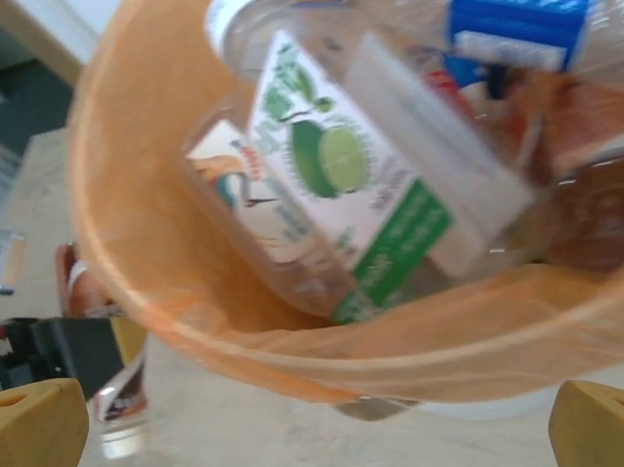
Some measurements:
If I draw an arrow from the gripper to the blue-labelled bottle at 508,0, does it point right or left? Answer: Right
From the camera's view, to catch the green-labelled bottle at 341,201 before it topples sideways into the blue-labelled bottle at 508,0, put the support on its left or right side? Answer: Right
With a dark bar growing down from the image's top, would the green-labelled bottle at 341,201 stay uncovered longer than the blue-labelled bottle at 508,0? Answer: Yes
